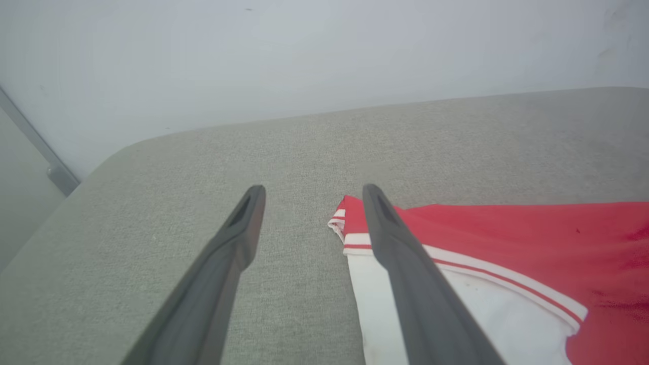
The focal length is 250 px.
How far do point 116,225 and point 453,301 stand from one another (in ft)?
1.13

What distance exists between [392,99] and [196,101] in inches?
18.63

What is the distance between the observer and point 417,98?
621 mm

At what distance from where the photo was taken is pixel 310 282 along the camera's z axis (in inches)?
7.97

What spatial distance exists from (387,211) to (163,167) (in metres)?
0.38

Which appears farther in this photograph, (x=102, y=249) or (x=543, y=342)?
(x=102, y=249)

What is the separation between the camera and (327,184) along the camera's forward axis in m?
0.29

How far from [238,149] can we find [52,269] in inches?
9.63

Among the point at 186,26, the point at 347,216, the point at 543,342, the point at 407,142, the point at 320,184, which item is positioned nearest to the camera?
the point at 543,342

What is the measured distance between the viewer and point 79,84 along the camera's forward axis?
0.54 metres

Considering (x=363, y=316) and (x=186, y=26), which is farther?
(x=186, y=26)

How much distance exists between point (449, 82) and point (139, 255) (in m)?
0.68

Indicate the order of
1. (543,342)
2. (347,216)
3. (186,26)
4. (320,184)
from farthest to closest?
(186,26), (320,184), (347,216), (543,342)

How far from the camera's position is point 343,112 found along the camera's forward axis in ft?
1.46

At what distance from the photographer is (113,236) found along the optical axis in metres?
0.26

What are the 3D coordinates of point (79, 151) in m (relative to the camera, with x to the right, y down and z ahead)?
(-0.673, -0.059, 0.647)

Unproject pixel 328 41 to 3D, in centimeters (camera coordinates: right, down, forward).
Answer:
(0.8, -28.1, 52.4)

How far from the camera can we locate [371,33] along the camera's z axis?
0.52 metres

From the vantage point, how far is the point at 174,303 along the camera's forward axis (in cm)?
6.1

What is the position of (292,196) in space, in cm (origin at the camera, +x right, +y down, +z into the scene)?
(-3.6, 2.5, 27.6)

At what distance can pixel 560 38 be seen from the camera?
1.817ft

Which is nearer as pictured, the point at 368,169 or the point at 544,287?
the point at 544,287

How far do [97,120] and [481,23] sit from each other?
931mm
